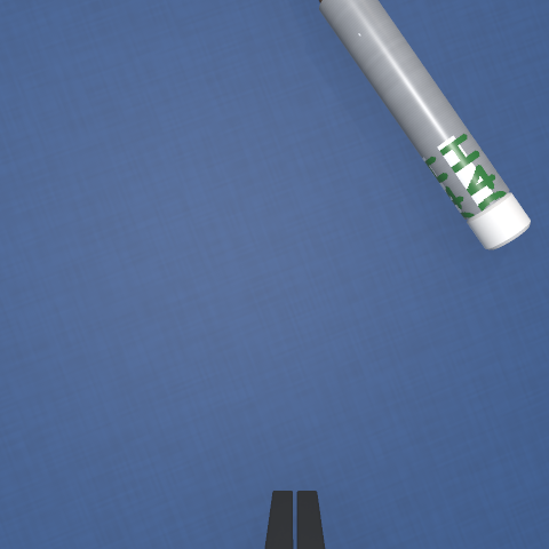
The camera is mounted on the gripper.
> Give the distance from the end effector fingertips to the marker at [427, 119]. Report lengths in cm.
11.0 centimetres.
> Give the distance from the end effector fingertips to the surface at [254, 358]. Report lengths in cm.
4.3 centimetres.
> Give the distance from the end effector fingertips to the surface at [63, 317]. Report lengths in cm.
8.2 centimetres.
